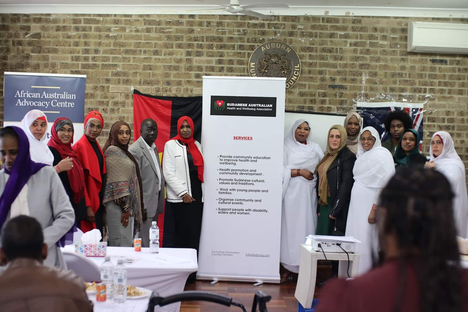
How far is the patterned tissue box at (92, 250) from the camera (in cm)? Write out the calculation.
Opposite edges: (74, 248), (106, 249)
Physical size ≈ 20.1 cm
Apparent size = √((106 − 74)² + (249 − 248)²) = 32 px
Focal length ≈ 430 px
Distance from the camera = focal length × physical size / apparent size = 430 × 20.1 / 32 = 270.1 cm
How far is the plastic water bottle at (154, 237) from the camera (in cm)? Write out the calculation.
Opposite edges: (154, 221), (154, 253)
Physical size ≈ 22.5 cm
Apparent size = 253 − 221 = 32 px
Distance from the camera = focal length × physical size / apparent size = 430 × 22.5 / 32 = 302.3 cm
